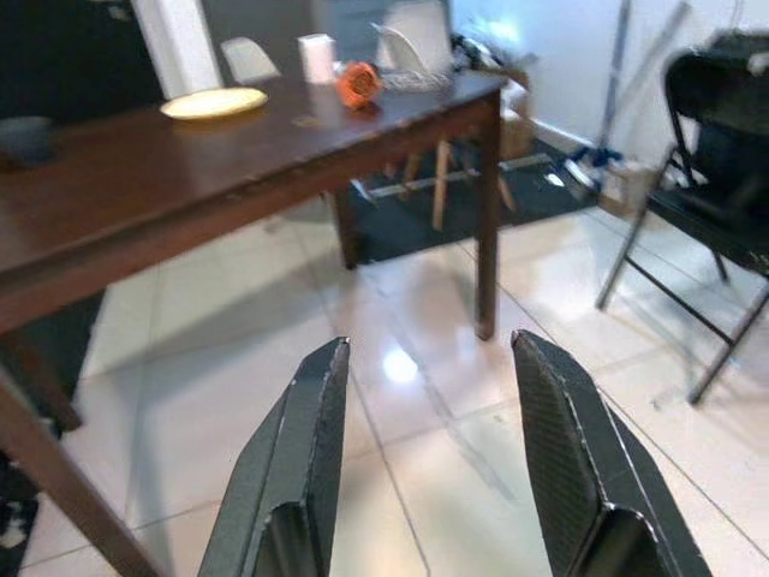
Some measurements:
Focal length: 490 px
If one arm comes in from the left edge of the photo and another from the right, which arm is nearer to the plate at 214,102, left or right?
=> left
Does moving the plate at 214,102 to the image centre require increasing its x-coordinate?
=> yes
